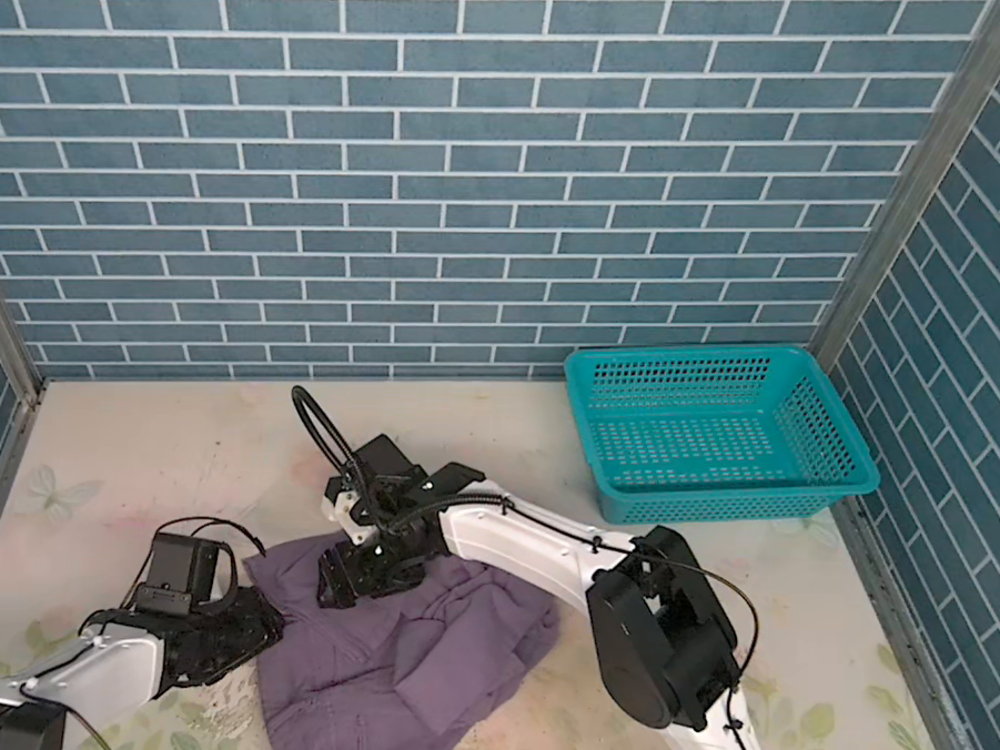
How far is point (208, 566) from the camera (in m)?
0.769
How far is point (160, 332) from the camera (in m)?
1.202
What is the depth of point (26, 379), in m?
1.233
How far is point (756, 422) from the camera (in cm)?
119.3
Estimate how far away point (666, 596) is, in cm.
66.2
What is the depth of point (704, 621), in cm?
62.2
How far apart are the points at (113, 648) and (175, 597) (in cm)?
12.2
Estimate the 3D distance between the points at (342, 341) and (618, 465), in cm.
44.0
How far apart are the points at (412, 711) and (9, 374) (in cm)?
80.4
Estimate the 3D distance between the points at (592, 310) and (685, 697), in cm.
69.1
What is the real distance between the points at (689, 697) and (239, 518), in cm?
64.0
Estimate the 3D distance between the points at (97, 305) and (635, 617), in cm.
88.6
